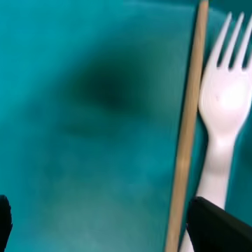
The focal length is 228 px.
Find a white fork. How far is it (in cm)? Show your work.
Position in the image: (224, 105)
Endpoints: (199, 102), (249, 112)
Span in the image = sqrt((249 - 199)^2 + (112 - 102)^2) = 51 px
Real span: about 2.5 cm
Distance from the camera = focal length * real span / span in the image = 228 * 2.5 / 51 = 11.2 cm
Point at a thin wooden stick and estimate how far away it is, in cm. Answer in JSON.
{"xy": [189, 126], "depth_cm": 12.2}
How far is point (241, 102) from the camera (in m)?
0.11
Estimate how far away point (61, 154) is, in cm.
13.9
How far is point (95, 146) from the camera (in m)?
0.14
